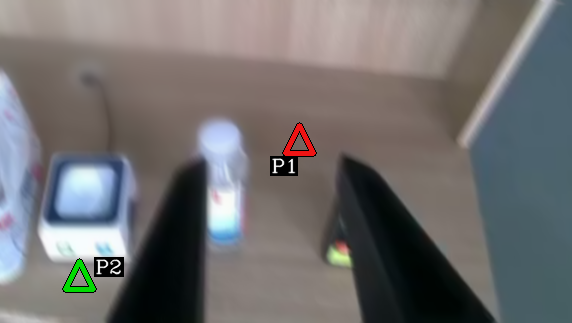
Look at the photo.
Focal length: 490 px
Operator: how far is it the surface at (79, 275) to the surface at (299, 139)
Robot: 12.3 in
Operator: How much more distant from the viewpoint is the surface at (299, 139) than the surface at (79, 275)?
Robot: 6.0 in
